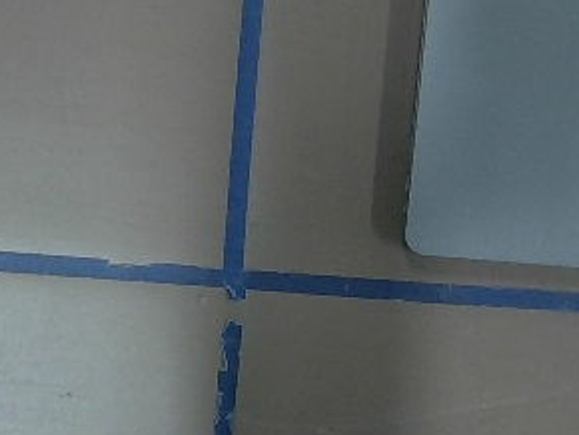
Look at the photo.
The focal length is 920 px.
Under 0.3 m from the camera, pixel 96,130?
No.
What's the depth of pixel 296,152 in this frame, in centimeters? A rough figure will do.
46
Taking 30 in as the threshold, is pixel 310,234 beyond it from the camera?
No.
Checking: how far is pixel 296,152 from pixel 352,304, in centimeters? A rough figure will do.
8
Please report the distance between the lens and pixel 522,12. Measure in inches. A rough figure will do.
18
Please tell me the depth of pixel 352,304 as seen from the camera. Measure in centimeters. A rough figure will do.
47
